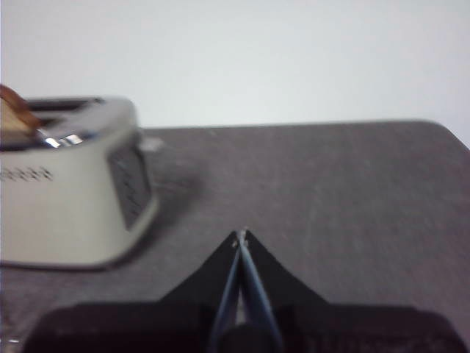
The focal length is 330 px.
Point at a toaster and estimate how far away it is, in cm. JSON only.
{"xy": [70, 184], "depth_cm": 33.6}
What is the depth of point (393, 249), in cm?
40.5
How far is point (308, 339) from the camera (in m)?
0.053
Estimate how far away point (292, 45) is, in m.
0.713
